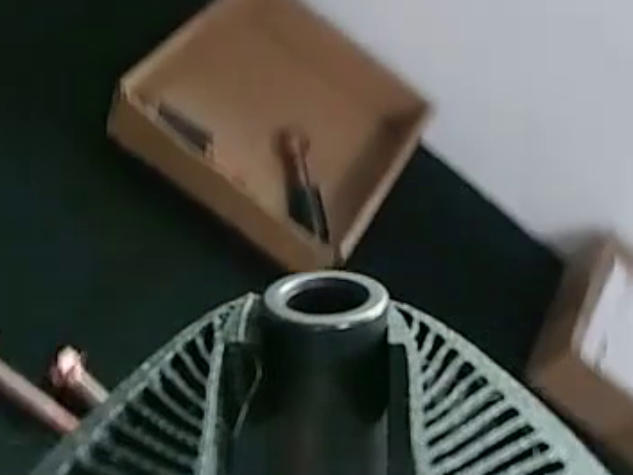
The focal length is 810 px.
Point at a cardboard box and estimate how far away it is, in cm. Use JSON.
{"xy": [257, 69], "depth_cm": 55.7}
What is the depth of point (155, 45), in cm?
54.1
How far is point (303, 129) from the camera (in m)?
0.55
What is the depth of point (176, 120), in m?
0.49
